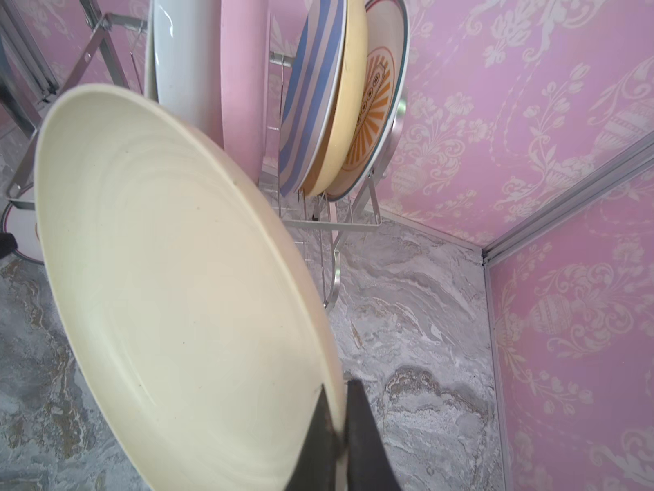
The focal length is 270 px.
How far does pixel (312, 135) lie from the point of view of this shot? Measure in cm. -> 23.2 cm.
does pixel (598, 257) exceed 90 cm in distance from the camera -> No.
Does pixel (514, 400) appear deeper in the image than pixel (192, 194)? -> Yes.
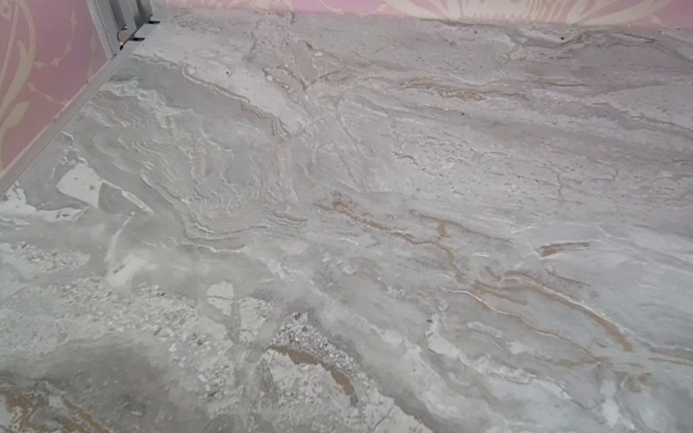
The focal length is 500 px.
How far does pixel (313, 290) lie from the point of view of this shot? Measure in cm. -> 20.2 cm.
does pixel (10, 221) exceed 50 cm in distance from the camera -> No.
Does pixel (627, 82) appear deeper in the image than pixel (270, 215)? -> Yes.
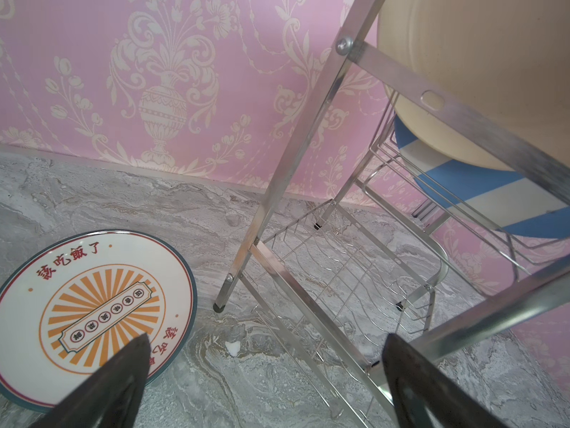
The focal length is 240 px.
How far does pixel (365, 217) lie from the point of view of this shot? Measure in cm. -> 72.2 cm.
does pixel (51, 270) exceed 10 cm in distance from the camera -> Yes.
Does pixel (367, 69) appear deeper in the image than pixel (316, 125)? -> No.
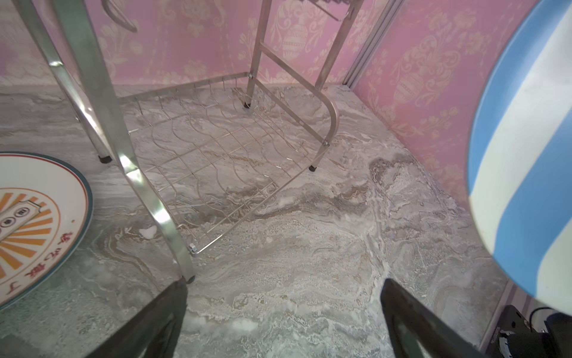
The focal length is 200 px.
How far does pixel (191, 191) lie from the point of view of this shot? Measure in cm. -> 34.1 cm.
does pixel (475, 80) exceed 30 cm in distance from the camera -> Yes.
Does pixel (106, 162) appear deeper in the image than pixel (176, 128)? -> No.
